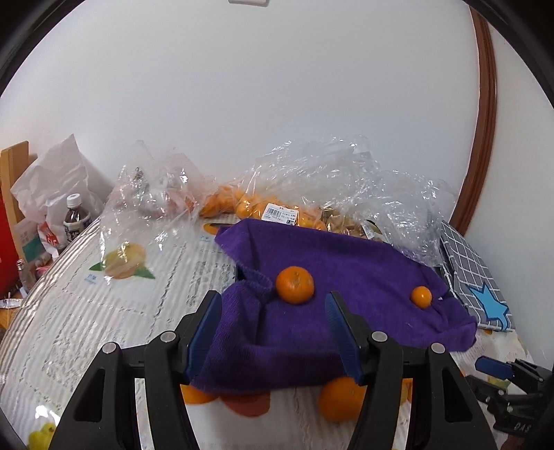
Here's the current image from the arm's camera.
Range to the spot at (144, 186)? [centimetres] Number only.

25.5

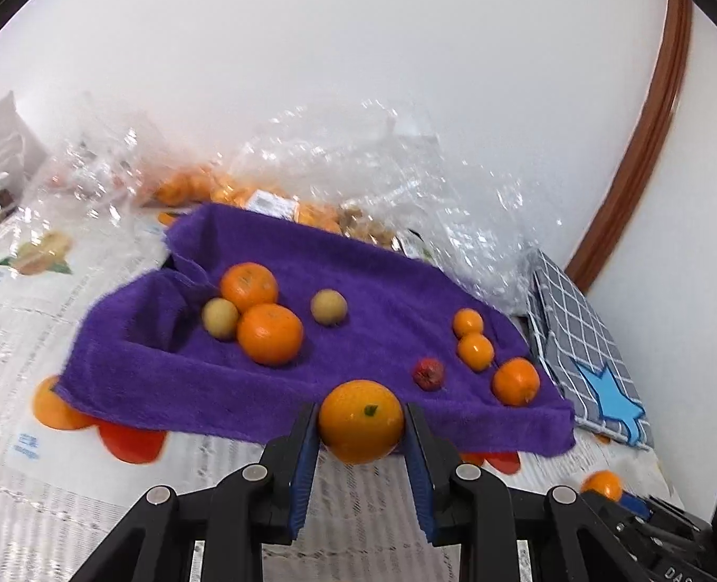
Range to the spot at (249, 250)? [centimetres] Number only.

29.1

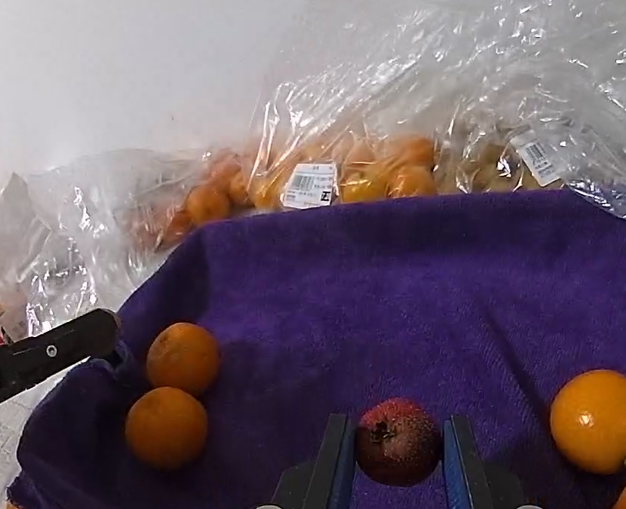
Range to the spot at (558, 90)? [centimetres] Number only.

22.6

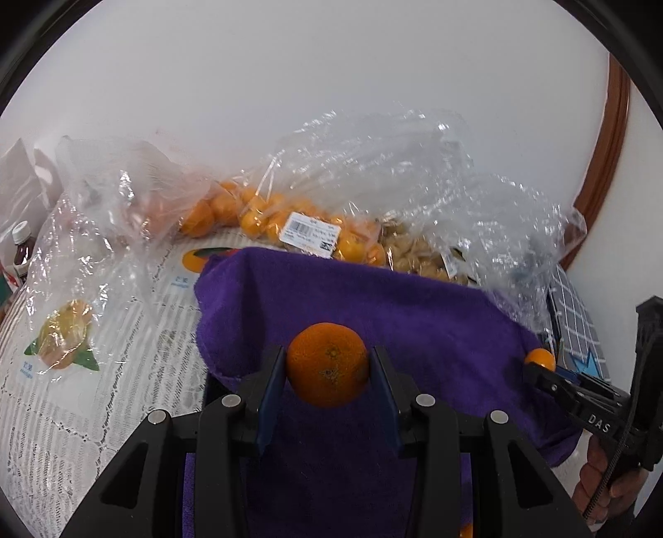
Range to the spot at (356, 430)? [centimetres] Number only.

14.3

